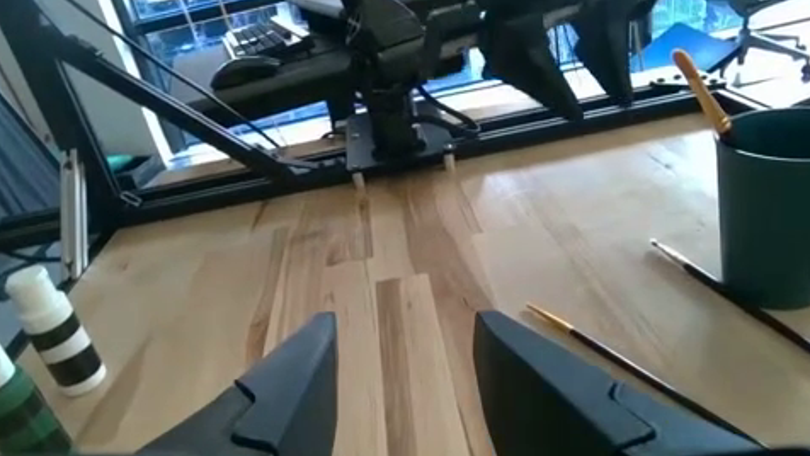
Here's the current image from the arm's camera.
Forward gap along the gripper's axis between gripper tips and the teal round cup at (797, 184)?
19.1cm.
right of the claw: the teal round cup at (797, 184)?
Yes.
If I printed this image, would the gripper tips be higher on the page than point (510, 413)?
Yes.
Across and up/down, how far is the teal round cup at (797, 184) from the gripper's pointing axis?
22.4cm to the right / 2.2cm down.
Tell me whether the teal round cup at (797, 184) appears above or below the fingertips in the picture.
Above.
